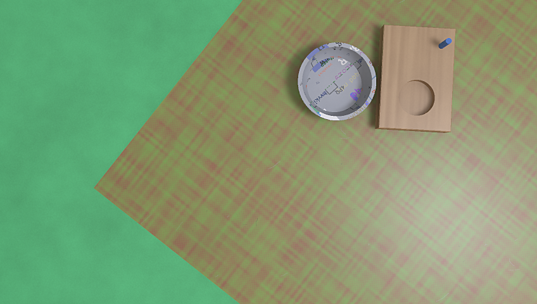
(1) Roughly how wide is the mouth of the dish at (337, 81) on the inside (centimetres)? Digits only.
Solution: 5.5
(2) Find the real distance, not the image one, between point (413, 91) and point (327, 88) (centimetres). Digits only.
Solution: 7.0
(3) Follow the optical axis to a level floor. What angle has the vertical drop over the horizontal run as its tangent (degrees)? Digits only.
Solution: 88
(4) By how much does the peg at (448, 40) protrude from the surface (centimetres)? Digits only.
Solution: 1.6
